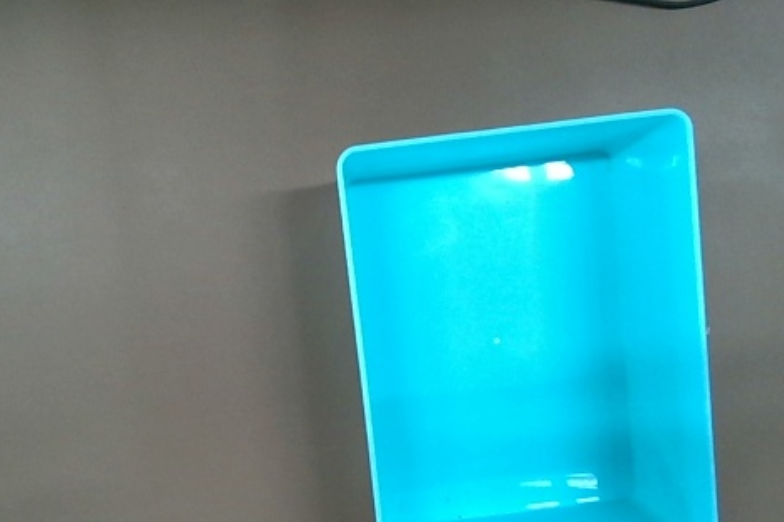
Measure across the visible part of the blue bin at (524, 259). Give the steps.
Real size ≈ 24.7 cm
Edge pixels: (361, 373), (703, 334)
Size in pixels = √((703 − 361)² + (373 − 334)²) = 344 px
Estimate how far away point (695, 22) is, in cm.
52.3
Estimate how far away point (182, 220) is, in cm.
54.0
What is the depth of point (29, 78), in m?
0.53
